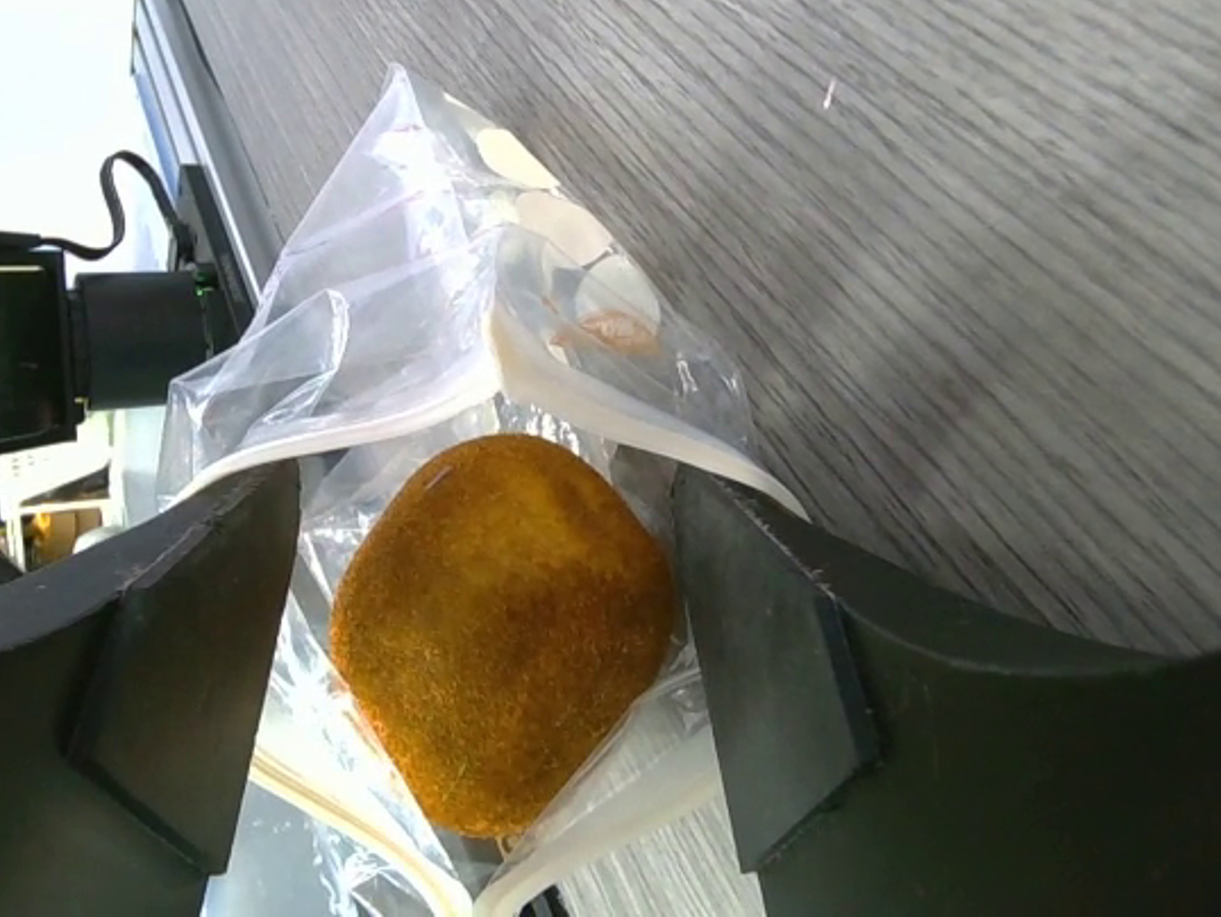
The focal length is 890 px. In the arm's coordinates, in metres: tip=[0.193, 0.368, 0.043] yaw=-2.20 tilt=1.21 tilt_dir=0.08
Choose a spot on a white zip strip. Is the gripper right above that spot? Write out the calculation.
White zip strip: at (613, 418)
Spot straight below the gripper: (481, 478)
Error right in the picture ≈ 0.034 m
Error up in the picture ≈ 0.014 m
Picture right, in the arm's axes = (cos(yaw), sin(yaw)) = (cos(-2.20), sin(-2.20)) = (-0.589, -0.808)
Picture up, in the arm's axes = (-sin(yaw), cos(yaw)) = (0.808, -0.589)
Move = error right × picture right + error up × picture up = 0.034 × (-0.589, -0.808) + 0.014 × (0.808, -0.589) = (-0.009, -0.036) m
Goal = tip + move = (0.193, 0.368) + (-0.009, -0.036) = (0.184, 0.332) m
Distance to move = √((-0.009)² + (-0.036)²) = 0.037 m
Lined up (within 0.02 m)? 0.037 ≥ 0.02, so no
